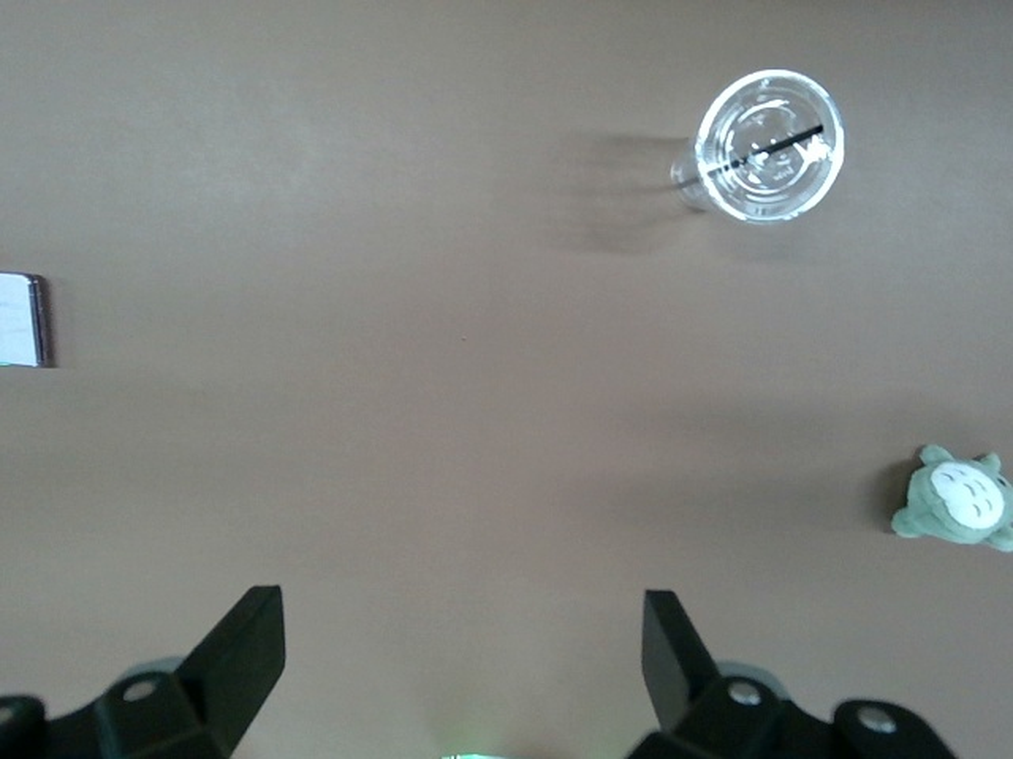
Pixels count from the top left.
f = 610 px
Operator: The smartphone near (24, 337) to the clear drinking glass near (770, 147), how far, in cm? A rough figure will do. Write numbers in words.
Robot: Sixty-five centimetres
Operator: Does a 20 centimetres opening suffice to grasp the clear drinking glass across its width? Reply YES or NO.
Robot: YES
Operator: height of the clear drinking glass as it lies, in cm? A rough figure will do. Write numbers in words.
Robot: Sixteen centimetres
